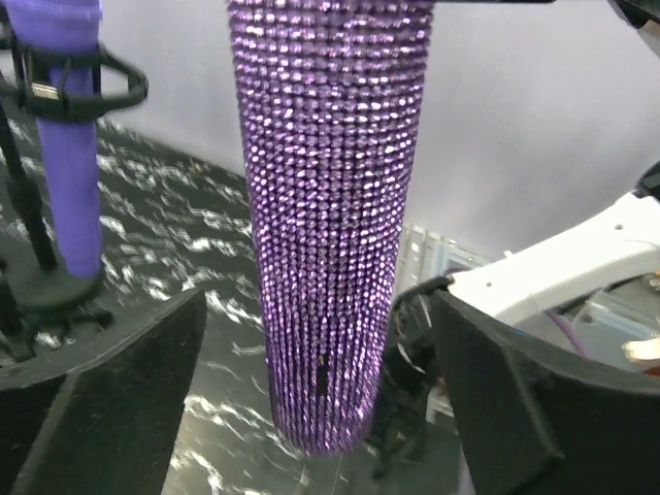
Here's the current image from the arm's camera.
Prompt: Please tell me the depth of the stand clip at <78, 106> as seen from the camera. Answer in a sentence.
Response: The camera depth at the stand clip at <78, 106> is 0.230 metres.

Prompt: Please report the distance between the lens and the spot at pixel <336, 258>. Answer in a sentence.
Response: The camera sees the spot at pixel <336, 258> at a depth of 0.092 metres.

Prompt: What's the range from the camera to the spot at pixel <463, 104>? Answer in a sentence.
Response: The distance from the camera to the spot at pixel <463, 104> is 0.562 metres.

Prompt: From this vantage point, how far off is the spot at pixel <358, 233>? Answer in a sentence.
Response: The depth of the spot at pixel <358, 233> is 0.090 metres.

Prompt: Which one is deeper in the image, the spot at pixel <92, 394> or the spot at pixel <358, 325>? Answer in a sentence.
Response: Between the spot at pixel <358, 325> and the spot at pixel <92, 394>, the greater distance from the camera belongs to the spot at pixel <358, 325>.

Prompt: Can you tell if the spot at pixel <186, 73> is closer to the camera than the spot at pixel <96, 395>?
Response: no

